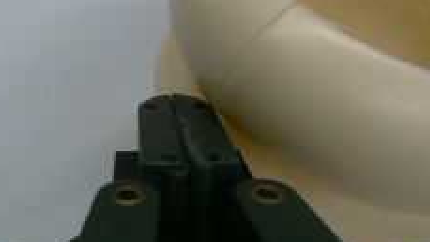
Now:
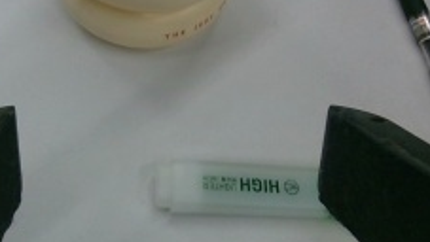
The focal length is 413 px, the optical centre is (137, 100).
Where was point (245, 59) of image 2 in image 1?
out of view
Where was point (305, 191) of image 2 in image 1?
out of view
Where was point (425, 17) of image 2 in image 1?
out of view
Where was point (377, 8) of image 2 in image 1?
out of view
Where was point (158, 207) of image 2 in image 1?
out of view
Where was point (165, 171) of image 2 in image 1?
out of view
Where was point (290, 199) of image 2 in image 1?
out of view
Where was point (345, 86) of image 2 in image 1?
out of view
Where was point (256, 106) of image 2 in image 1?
out of view
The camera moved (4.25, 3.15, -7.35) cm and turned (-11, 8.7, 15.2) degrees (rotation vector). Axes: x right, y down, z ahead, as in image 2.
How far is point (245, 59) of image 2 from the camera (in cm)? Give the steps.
In image 1: out of view, so can't triangulate
Depth ≈ 24.1 cm
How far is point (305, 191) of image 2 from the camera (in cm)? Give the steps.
In image 1: out of view, so can't triangulate
Depth ≈ 19.4 cm
